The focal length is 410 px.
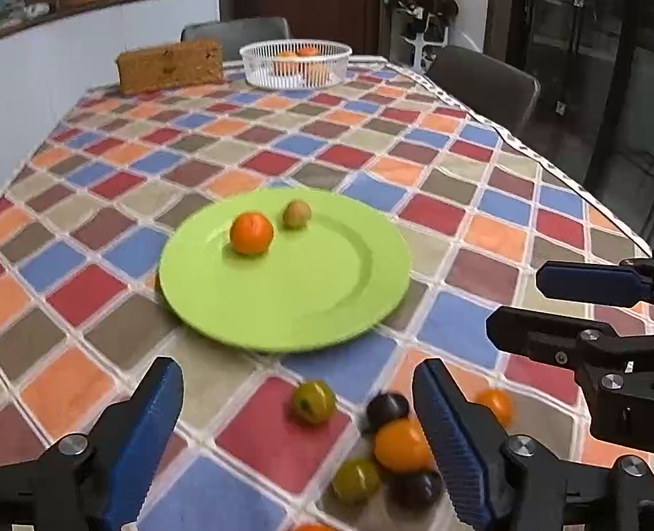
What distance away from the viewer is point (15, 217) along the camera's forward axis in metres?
0.438

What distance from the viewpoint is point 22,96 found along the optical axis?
4.178ft

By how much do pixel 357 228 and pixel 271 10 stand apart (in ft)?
7.356

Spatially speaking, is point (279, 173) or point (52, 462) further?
point (279, 173)

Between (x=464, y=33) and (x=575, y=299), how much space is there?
7.210ft

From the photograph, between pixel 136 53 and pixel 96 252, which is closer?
pixel 96 252

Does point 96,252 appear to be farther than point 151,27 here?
No

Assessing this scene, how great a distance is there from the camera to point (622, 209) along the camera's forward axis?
1283 mm

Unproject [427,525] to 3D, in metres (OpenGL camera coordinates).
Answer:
(0.062, -0.152, -0.202)

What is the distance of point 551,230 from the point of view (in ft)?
1.470

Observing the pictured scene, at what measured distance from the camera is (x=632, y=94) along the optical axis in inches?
42.60

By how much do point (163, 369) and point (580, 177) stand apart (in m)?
1.856

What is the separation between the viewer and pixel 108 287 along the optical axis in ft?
1.141

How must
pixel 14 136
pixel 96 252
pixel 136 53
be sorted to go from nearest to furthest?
pixel 96 252, pixel 136 53, pixel 14 136

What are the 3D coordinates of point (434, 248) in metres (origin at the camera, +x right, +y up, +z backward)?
(0.109, 0.017, -0.408)

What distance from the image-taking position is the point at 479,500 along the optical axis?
2.72 inches

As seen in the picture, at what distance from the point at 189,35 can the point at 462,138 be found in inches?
38.22

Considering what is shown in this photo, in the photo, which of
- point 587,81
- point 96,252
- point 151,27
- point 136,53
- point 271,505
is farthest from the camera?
point 151,27

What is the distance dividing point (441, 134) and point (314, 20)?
1.980 metres

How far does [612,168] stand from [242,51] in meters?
1.380

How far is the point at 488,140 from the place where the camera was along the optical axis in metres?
0.654

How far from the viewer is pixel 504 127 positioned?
0.710 metres

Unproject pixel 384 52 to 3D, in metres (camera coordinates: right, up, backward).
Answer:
(0.365, 1.270, -2.221)
